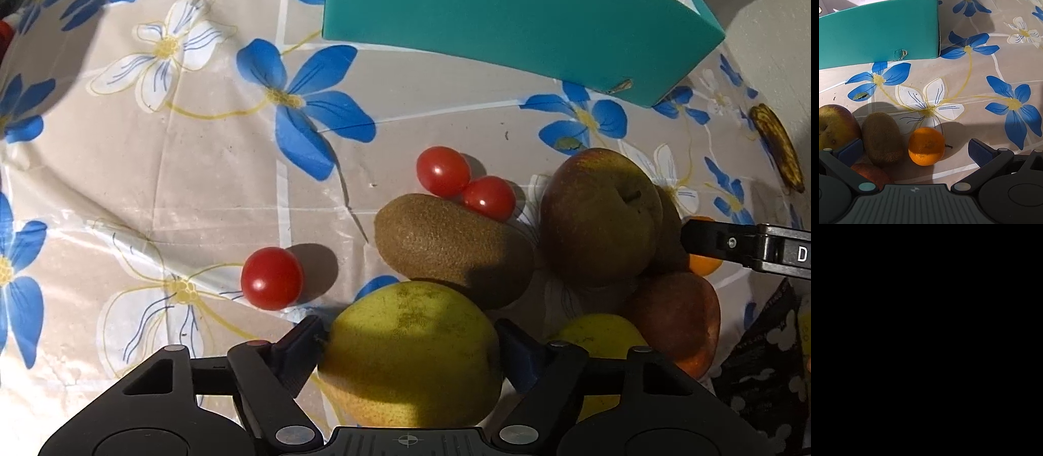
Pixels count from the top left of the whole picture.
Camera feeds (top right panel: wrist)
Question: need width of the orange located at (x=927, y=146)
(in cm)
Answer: I'd put it at 3.9 centimetres.

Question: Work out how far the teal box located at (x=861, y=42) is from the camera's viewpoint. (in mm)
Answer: About 209 millimetres.

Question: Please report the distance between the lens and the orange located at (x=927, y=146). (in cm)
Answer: Looks like 15.6 centimetres.

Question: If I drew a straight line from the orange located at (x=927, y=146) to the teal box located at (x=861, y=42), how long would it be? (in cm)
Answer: Around 16.4 centimetres, point to point.

